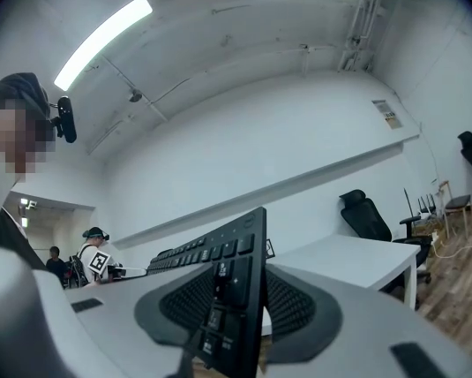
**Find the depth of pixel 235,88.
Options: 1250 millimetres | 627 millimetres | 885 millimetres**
885 millimetres

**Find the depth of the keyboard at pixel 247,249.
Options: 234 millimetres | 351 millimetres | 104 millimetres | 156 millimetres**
104 millimetres

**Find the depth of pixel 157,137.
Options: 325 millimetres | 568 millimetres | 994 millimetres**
994 millimetres

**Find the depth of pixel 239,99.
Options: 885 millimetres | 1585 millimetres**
885 millimetres

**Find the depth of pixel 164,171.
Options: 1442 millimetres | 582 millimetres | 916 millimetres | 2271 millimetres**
916 millimetres

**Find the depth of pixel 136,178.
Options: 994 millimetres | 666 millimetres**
994 millimetres

